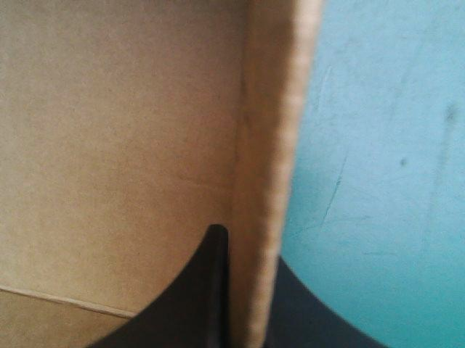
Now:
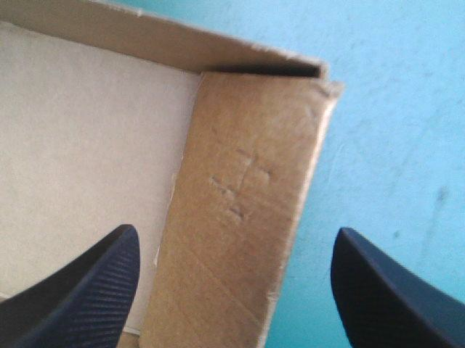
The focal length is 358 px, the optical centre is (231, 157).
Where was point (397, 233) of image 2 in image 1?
[403, 161]
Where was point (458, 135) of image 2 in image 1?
[461, 43]
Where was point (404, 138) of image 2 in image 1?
[399, 52]
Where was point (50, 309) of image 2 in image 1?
on the gripper
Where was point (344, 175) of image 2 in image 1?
[337, 101]
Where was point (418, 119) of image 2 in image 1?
[414, 30]
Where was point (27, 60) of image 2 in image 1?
out of view
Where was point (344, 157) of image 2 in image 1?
[334, 81]
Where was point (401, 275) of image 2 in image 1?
on the gripper
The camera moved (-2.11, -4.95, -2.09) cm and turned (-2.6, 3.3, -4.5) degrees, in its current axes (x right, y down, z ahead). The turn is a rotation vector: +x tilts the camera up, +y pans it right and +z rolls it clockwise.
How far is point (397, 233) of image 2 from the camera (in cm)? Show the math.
In image 1: (403, 161)
Lens distortion: small
Corrected for the turn = (403, 161) rotated by (2.6, -3.3, 4.5) degrees = (378, 157)
Parallax in y = 157 - 233 = -76 px
Pixels from centre = 157 - 157 = 0 px
Depth = (focal length * move down - pixels from centre * move ahead) / parallax = (358 * (-4.95) - 0 * (-2.09)) / (-76) = (-1772.1 - 0) / (-76) = -1772.1 / (-76) = 23.3 cm
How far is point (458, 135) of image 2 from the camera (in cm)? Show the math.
In image 1: (461, 43)
Lens distortion: small
Corrected for the turn = (461, 43) rotated by (2.6, -3.3, 4.5) degrees = (444, 47)
Parallax in y = 47 - 135 = -88 px
Pixels from centre = 47 - 157 = -110 px
Depth = (focal length * move down - pixels from centre * move ahead) / parallax = (358 * (-4.95) - (-110) * (-2.09)) / (-88) = (-1772.1 - 229.9) / (-88) = -2002 / (-88) = 22.8 cm
